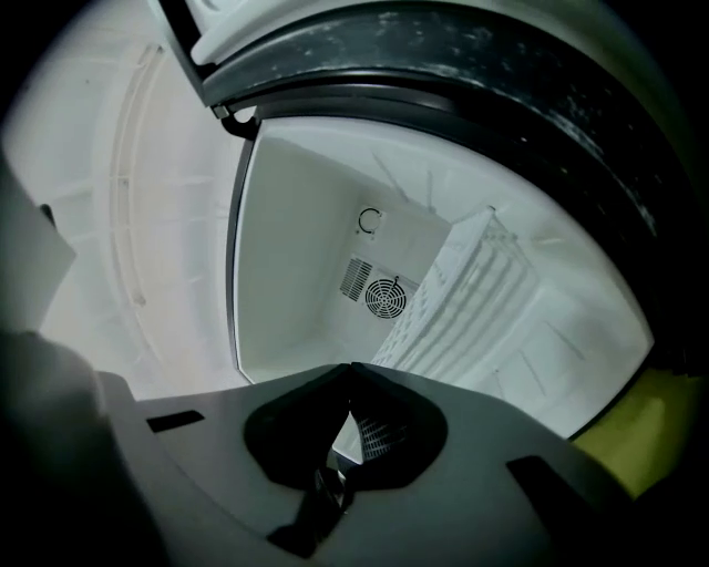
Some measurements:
Point x=489, y=298 and point x=440, y=150 differ in depth, and the closer of them is point x=440, y=150.
Measured from the camera, point x=227, y=296 is 190 millimeters away.
Point x=503, y=343 is at a depth of 231 millimeters.
From the lens, point x=456, y=169 is about 72 millimeters away.
Compared with point x=252, y=214, point x=371, y=346 is farther from the lens by 217 millimeters.
